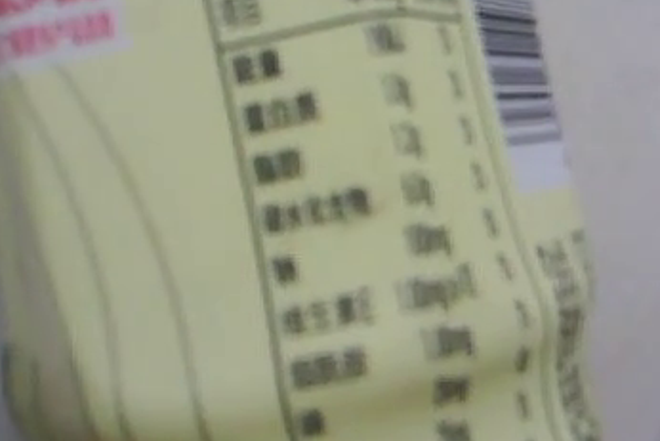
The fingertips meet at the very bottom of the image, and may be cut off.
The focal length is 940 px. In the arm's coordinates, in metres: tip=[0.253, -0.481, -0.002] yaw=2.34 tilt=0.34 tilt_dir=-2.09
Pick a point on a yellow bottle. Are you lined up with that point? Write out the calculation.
Yellow bottle: at (266, 241)
Going straight down, the gripper lands at: (372, 427)
Gap right in the image ≈ -0.004 m
Gap up in the image ≈ 0.029 m
Image right, in the arm's axes = (cos(yaw), sin(yaw)) = (cos(2.34), sin(2.34)) = (-0.696, 0.718)
Image up, in the arm's axes = (-sin(yaw), cos(yaw)) = (-0.718, -0.696)
Move = gap right × image right + gap up × image up = -0.004 × (-0.696, 0.718) + 0.029 × (-0.718, -0.696) = (-0.018, -0.023) m
Target = tip + move = (0.253, -0.481) + (-0.018, -0.023) = (0.235, -0.504) m
Distance to move = √((-0.018)² + (-0.023)²) = 0.029 m
Lined up (within 0.02 m)? 0.029 ≥ 0.02, so no
